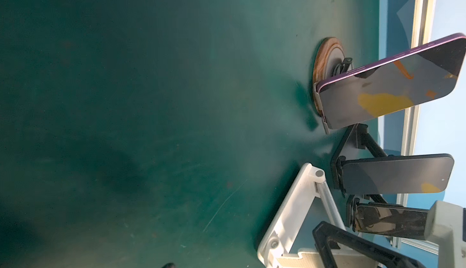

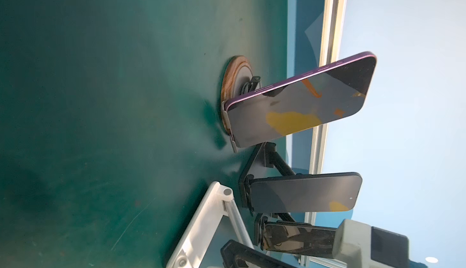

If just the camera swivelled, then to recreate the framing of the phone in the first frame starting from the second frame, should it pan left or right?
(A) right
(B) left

B

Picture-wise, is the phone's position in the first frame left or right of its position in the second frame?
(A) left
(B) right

B

